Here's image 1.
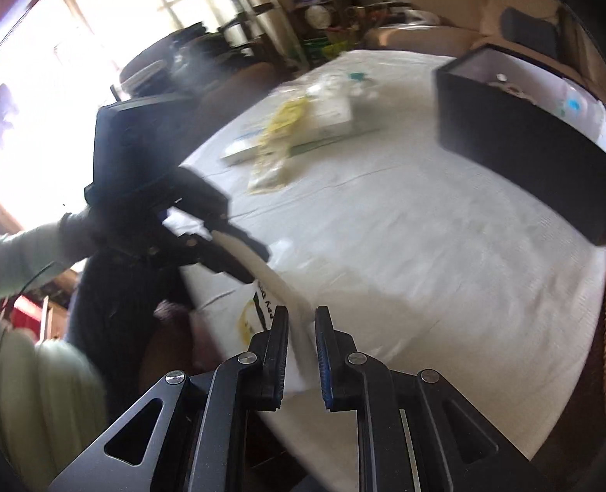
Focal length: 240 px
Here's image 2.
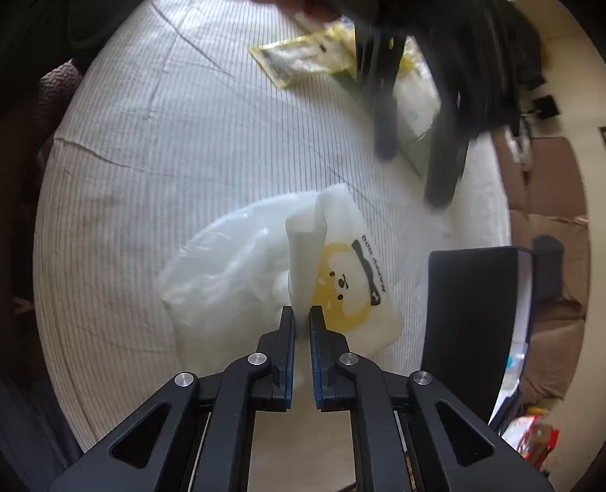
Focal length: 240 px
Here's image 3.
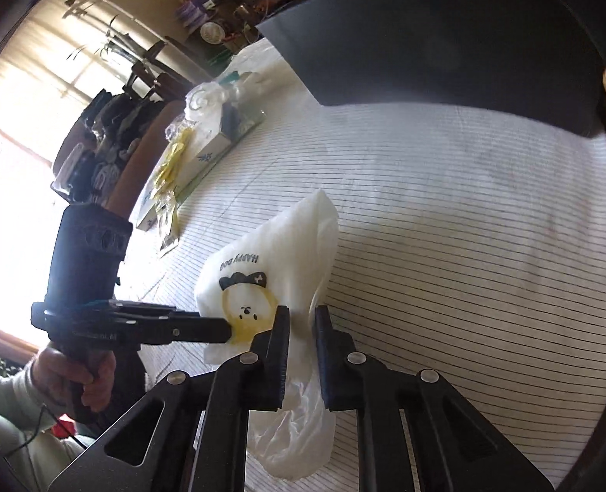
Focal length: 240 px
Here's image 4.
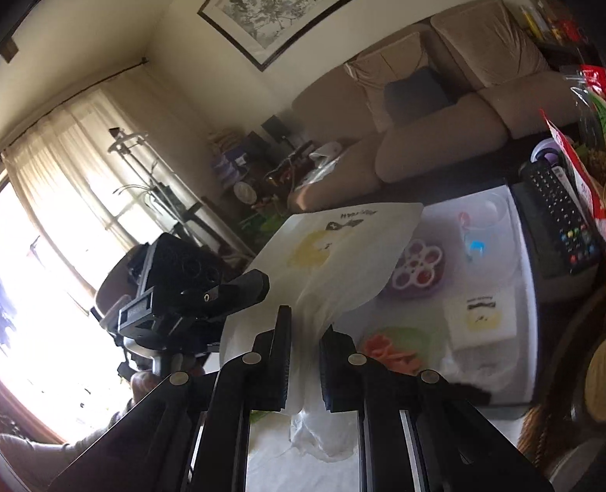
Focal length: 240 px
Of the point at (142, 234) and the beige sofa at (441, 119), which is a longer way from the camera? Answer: The point at (142, 234).
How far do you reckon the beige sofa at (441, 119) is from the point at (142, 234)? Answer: About 2143 millimetres.
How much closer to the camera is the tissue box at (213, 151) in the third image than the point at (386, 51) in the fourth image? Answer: 690 millimetres.
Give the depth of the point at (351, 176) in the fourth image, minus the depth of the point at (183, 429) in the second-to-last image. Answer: 1078 millimetres.
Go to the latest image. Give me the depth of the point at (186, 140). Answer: About 1936 millimetres.
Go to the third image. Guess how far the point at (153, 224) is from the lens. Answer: About 365 millimetres.
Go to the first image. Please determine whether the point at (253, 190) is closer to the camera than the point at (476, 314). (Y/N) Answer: N.
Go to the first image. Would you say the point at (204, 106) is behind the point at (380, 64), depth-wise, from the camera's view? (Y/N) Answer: Y.
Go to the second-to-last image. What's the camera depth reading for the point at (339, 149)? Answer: About 185 millimetres.
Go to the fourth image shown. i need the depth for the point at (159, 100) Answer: About 1782 millimetres.
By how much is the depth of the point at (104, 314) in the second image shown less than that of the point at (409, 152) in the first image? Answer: 212 millimetres.
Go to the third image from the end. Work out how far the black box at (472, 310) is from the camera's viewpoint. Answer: About 205 millimetres.
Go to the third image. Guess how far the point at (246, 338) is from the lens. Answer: About 135 millimetres.
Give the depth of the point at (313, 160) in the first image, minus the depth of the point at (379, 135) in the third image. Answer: 200 millimetres.
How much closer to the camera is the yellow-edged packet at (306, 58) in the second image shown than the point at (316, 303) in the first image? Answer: 69 millimetres.
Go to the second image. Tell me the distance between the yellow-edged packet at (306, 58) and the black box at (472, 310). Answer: About 303 millimetres.
